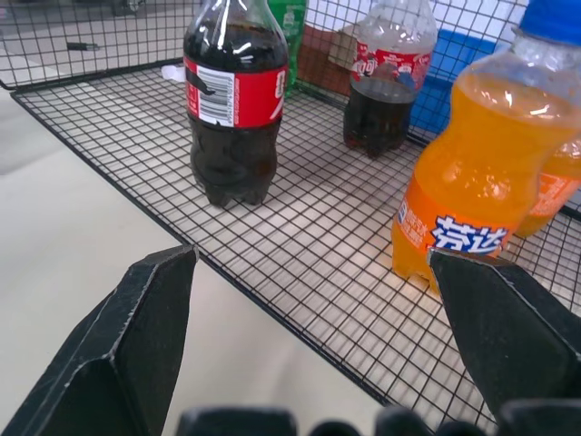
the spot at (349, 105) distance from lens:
332 mm
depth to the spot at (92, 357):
55 mm
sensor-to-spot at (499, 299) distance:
72 mm
